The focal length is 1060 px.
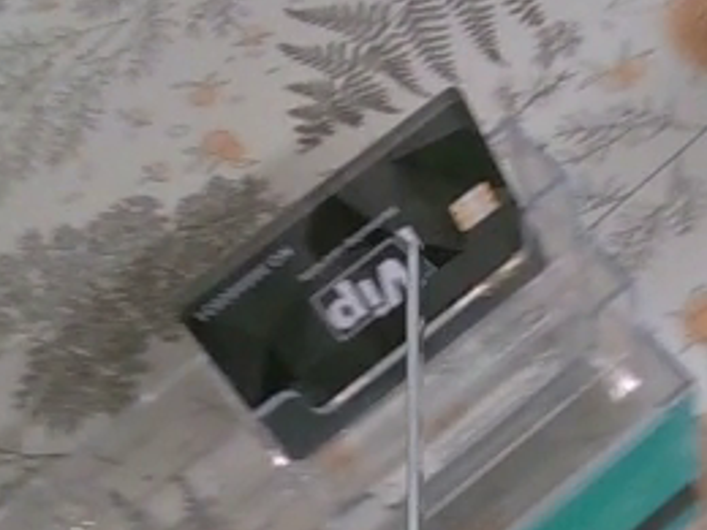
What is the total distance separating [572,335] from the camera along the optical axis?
33.1 cm

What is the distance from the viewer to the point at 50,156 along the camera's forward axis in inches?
16.95

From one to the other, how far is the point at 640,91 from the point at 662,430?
0.157m

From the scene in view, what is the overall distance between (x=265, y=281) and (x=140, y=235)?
16.0 centimetres

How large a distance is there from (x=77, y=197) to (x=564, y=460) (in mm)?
219

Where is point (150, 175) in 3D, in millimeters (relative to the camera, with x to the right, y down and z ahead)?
(-77, -33, 416)

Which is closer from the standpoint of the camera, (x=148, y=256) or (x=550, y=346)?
(x=550, y=346)

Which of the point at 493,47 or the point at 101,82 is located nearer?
the point at 493,47

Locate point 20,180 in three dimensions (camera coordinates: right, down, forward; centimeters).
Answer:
(-13.1, -3.2, 42.7)

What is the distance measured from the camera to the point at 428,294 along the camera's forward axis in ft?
0.894

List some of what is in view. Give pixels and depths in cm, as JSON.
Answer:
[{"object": "black card", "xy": [360, 273], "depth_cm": 26.3}]

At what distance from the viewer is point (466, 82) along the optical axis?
40.6 centimetres

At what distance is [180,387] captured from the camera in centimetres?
36.8

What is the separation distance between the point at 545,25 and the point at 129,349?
0.197 metres

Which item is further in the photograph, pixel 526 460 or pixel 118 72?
pixel 118 72

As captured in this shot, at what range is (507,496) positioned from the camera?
300 mm

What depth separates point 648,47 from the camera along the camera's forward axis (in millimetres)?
397

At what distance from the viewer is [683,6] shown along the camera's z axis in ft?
1.320
